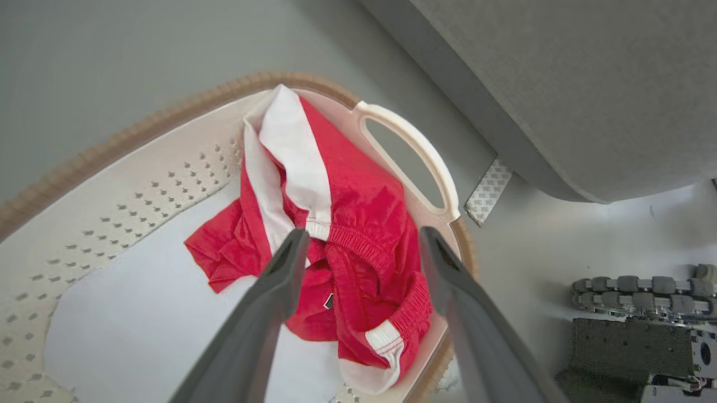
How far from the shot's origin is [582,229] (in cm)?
48.4

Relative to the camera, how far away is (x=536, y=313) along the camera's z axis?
0.402m

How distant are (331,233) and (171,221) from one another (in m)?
0.137

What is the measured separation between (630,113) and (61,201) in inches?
16.79

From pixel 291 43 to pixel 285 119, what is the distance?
0.263 m

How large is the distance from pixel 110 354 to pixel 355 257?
199mm

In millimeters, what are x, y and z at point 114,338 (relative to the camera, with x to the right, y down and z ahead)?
(-188, 95, 199)

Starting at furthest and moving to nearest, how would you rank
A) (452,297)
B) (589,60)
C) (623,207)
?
(623,207)
(589,60)
(452,297)

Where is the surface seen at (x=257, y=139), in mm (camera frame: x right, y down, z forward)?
(-69, -51, 183)

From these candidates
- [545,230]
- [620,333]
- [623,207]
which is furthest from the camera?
[623,207]

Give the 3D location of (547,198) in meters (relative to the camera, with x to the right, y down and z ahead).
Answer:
(0.329, -0.029, 0.471)

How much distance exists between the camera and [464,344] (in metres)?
0.069

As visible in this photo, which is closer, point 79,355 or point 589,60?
point 79,355

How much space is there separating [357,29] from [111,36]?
0.316 m

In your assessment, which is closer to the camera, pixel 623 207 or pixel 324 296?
pixel 324 296

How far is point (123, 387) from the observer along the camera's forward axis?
0.191 meters

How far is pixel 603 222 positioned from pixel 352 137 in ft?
1.884

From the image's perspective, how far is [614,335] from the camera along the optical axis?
331mm

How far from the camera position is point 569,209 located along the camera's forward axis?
0.485 m

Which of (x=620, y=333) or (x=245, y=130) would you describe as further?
(x=620, y=333)

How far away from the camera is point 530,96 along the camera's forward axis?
283mm

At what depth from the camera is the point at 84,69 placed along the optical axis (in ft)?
0.901

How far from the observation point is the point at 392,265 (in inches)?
8.18
